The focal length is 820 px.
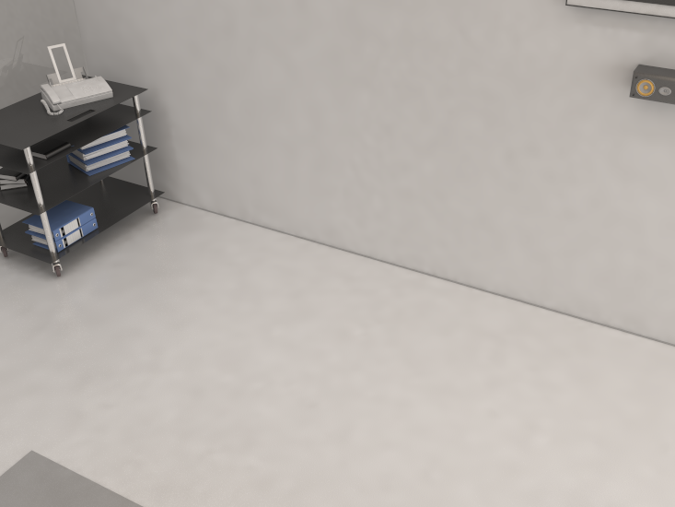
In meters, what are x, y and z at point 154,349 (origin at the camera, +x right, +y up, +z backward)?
(-0.95, -0.50, -4.27)

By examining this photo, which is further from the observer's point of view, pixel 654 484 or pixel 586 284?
pixel 586 284

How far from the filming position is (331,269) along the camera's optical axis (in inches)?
191

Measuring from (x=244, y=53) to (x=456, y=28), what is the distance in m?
1.35

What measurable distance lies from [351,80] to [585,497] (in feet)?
7.85

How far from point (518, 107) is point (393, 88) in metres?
0.69

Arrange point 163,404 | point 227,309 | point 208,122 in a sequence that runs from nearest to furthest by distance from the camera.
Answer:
1. point 163,404
2. point 227,309
3. point 208,122

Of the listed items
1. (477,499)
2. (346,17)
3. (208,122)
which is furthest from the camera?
(208,122)

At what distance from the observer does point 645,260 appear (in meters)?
4.00

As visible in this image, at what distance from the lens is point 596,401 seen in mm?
3821

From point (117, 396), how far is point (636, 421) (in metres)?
2.44

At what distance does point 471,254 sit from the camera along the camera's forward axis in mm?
4541

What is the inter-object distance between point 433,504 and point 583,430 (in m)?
0.81

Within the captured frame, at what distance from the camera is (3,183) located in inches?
190

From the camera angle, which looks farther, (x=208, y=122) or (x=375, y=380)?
(x=208, y=122)

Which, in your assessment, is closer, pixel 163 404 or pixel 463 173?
pixel 163 404

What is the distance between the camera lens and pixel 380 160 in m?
4.55

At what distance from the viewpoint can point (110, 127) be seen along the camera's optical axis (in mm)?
4936

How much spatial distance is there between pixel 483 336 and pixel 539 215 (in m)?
0.69

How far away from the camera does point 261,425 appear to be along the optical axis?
3772 mm

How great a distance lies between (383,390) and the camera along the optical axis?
12.9 feet

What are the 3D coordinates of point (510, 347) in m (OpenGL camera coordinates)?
(0.89, -0.48, -4.18)

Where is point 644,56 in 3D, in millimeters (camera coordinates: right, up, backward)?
(1346, 863, -3539)
